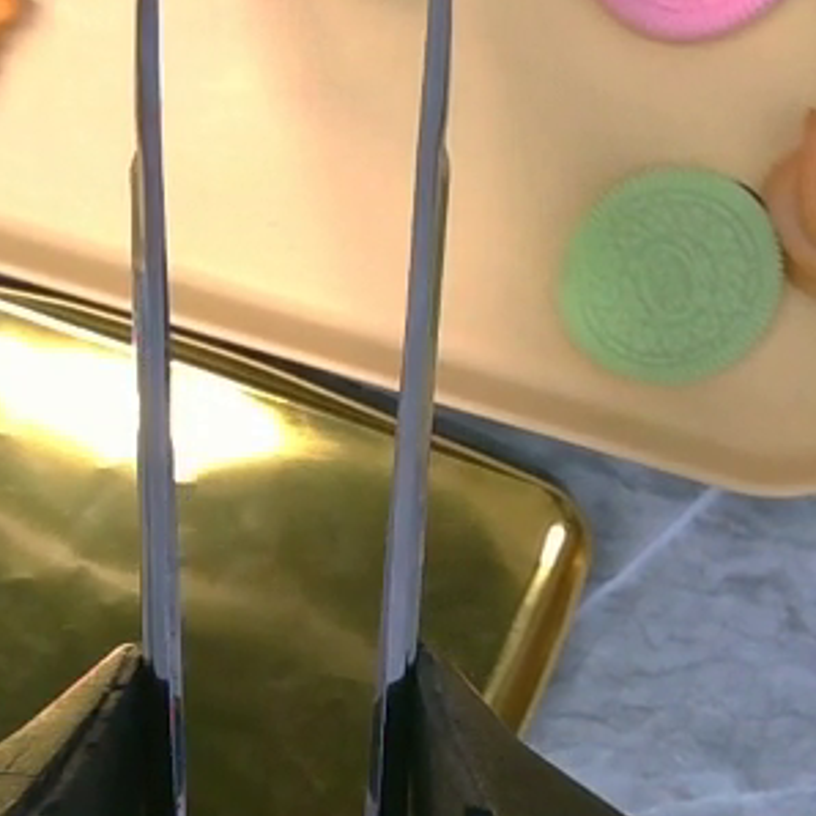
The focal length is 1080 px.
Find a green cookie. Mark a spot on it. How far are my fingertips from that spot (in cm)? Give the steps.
Where the fingertips would meet: at (277, 673), depth ≈ 14.9 cm
Green cookie: at (669, 291), depth ≈ 21.9 cm
Ahead = object depth - fingertip depth = 21.9 - 14.9 = 7.0 cm
Right of the fingertips ≈ 7.7 cm
Down from the fingertips ≈ -6.9 cm
Straight-line distance = sqrt(ahead^2 + right^2 + down^2) = sqrt(7.0^2 + 7.7^2 + (-6.9)^2) = 12.5 cm
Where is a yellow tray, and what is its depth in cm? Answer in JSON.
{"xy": [291, 39], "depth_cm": 21.8}
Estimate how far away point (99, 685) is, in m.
0.127
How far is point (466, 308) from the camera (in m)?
0.234
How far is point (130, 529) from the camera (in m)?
0.270
